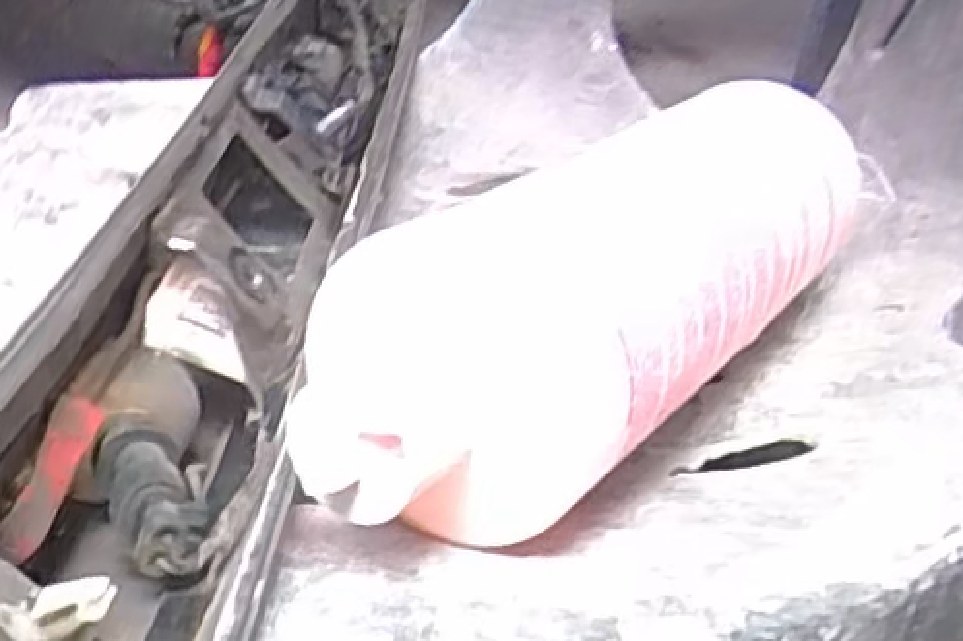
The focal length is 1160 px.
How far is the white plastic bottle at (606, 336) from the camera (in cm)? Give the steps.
Opposite edges: (323, 506), (780, 85)
True size ~ 16.6 cm
Size in the image = sqrt((780 - 323)**2 + (506 - 85)**2) = 621 px
Depth = focal length * true size / size in the image = 1160 * 16.6 / 621 = 31.0 cm
